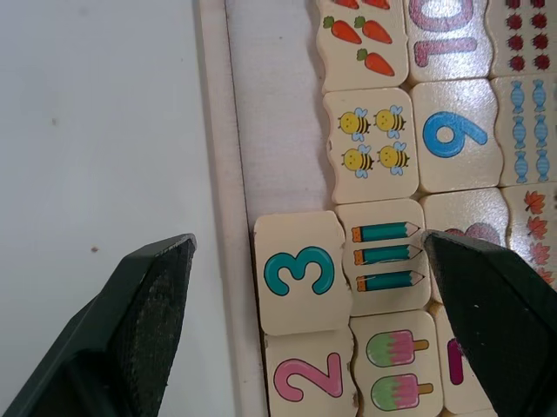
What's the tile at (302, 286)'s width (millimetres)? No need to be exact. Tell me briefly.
For the tile at (302, 286), the width is 26 millimetres.
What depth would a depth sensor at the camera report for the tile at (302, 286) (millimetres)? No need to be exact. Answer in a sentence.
Seen from the camera, the tile at (302, 286) lies at a depth of 104 millimetres.
